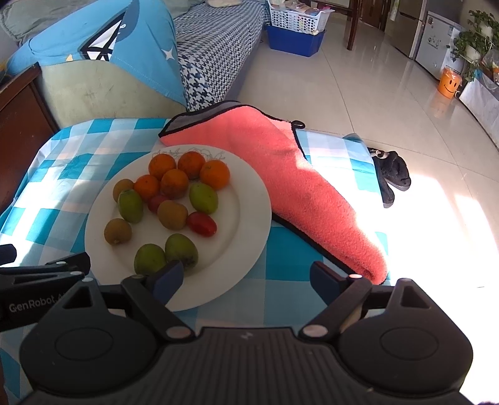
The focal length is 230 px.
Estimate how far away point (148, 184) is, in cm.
23.3
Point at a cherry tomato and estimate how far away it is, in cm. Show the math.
Pixel: (200, 222)
Edge pixels: (187, 216), (216, 231)
Span in the image = √((216 − 187)² + (231 − 216)²) = 33 px
True span ≈ 3.0 cm
Depth = focal length × true span ÷ span in the image = 230 × 3.0 ÷ 33 = 20.9 cm
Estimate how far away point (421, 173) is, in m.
0.716
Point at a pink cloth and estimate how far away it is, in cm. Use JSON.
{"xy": [302, 197], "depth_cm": 21.9}
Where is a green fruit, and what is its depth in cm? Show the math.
Pixel: (203, 197)
Edge pixels: (189, 193), (218, 202)
Span in the image = √((218 − 189)² + (202 − 193)²) = 30 px
True span ≈ 3.0 cm
Depth = focal length × true span ÷ span in the image = 230 × 3.0 ÷ 30 = 23.0 cm
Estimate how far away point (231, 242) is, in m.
0.212
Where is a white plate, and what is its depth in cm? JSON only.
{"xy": [243, 215], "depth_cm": 22.7}
